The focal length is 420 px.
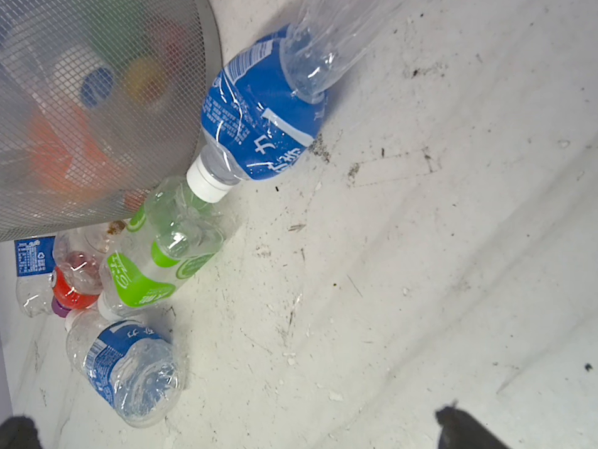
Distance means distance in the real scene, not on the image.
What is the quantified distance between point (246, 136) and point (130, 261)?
138 mm

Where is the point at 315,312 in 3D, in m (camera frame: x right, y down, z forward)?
(0.008, 0.052, 0.283)

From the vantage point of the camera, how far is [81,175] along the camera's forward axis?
0.256m

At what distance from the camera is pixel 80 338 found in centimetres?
37.7

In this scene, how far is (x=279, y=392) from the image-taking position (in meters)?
0.308

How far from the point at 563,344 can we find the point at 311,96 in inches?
5.88

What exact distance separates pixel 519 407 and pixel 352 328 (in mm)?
87

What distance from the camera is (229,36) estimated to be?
30.9 cm

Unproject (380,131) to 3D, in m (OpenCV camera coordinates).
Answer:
(0.044, -0.049, 0.245)

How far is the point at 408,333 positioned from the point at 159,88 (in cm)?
20.9

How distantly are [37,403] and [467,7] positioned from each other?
0.727 m

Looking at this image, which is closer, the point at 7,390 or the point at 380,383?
the point at 380,383

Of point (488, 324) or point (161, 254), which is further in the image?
point (161, 254)

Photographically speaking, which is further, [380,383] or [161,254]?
[161,254]

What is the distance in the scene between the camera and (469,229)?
223 millimetres

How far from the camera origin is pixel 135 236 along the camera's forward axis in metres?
0.299

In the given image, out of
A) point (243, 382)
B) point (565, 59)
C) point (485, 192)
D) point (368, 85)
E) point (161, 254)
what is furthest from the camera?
point (243, 382)

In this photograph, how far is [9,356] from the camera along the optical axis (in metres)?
0.703

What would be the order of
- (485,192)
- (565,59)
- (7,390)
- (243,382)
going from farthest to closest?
(7,390)
(243,382)
(485,192)
(565,59)

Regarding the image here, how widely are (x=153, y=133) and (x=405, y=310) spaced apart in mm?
191

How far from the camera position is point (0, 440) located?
0.259 feet

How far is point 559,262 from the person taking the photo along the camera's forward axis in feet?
0.670

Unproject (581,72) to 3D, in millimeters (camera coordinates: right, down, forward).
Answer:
(114, -60, 191)
